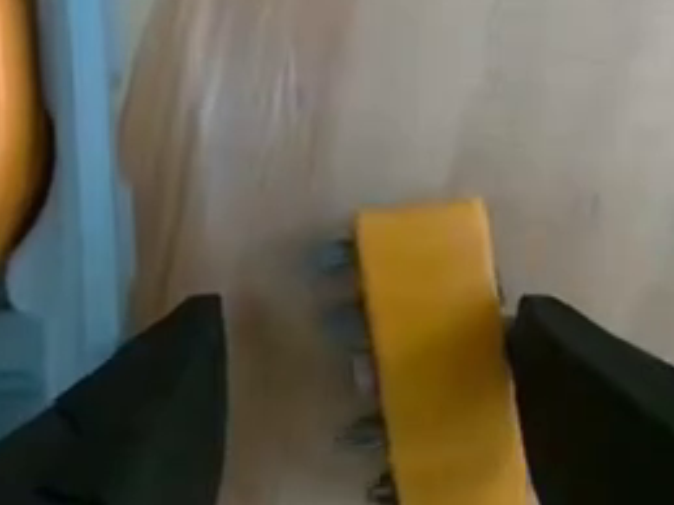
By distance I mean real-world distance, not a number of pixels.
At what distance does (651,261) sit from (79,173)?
7.8cm

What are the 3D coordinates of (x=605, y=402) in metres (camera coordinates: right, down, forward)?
(0.026, 0.014, 0.083)

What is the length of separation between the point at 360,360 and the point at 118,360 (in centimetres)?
4.0

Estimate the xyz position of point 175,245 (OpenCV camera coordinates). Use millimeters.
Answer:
(-23, -1, 119)

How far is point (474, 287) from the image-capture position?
11.1 cm

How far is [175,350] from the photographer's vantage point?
88mm

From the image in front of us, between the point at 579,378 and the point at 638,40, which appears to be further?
the point at 638,40

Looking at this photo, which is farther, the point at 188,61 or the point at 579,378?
the point at 188,61

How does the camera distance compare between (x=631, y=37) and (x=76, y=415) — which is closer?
(x=76, y=415)

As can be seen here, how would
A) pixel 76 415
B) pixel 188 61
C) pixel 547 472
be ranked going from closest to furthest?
pixel 76 415, pixel 547 472, pixel 188 61

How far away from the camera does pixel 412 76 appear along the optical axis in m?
0.118

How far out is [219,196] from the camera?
0.390 ft

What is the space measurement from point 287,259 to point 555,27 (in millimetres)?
50

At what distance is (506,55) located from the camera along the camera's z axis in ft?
0.388

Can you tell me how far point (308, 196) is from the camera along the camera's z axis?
0.119 m

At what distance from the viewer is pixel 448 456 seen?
0.111 metres

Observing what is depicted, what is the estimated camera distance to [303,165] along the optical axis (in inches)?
4.67

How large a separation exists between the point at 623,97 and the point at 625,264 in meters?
0.023

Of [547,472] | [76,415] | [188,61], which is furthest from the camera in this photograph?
[188,61]

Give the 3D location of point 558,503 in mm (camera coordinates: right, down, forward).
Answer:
(24, 27, 95)

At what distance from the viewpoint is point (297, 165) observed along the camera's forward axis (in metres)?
0.119

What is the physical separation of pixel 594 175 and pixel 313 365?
1.86 inches
